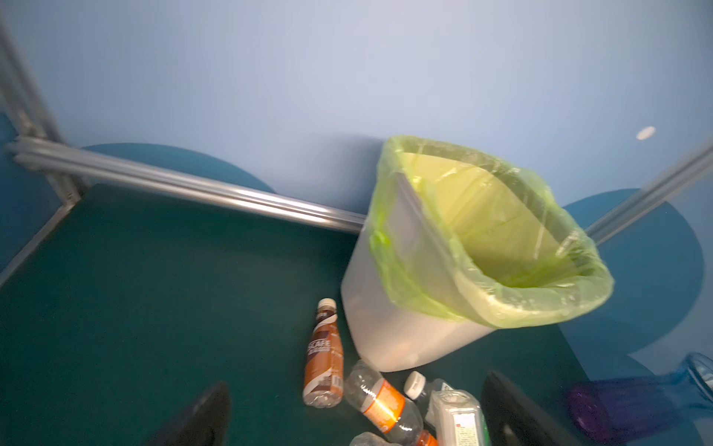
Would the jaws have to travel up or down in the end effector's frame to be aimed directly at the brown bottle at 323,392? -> Down.
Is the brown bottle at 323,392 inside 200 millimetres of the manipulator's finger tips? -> No.
